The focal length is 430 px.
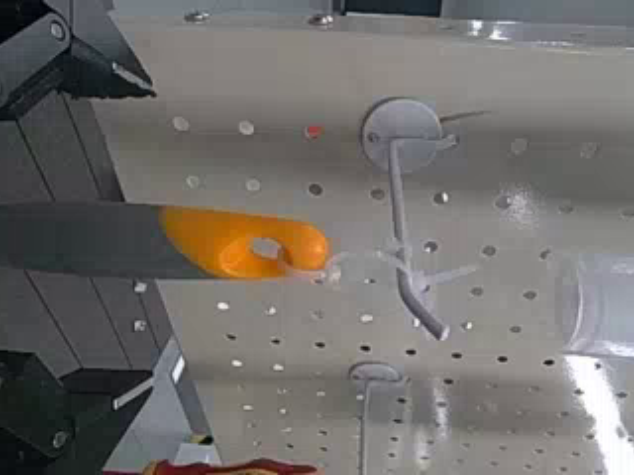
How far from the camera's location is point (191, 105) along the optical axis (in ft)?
0.611

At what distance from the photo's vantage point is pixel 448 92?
165 millimetres

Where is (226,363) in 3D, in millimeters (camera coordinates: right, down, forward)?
(-62, 87, 302)

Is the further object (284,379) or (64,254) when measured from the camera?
(284,379)

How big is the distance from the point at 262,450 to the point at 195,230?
330 mm

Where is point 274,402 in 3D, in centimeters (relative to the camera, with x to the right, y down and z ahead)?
(-3.2, 12.6, 32.7)

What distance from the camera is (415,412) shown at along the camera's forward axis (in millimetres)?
312

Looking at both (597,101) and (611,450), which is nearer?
(597,101)

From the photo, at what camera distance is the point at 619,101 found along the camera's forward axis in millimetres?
157

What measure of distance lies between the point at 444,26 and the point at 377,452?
0.328m

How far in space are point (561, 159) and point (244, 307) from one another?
0.614ft

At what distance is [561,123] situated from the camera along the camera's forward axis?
0.165m

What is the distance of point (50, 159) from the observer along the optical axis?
55.4 cm

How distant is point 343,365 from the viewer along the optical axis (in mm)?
286

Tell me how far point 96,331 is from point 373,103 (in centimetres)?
66.5

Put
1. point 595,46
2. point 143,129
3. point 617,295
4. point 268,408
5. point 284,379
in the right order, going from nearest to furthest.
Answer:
point 617,295 → point 595,46 → point 143,129 → point 284,379 → point 268,408

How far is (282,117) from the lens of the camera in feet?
0.600

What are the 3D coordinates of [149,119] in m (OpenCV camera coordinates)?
(-0.072, -0.051, 0.193)

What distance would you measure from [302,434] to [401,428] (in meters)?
0.083

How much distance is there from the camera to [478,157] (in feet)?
0.590

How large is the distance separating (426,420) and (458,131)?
9.17 inches

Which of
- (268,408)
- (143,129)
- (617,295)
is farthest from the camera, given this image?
(268,408)
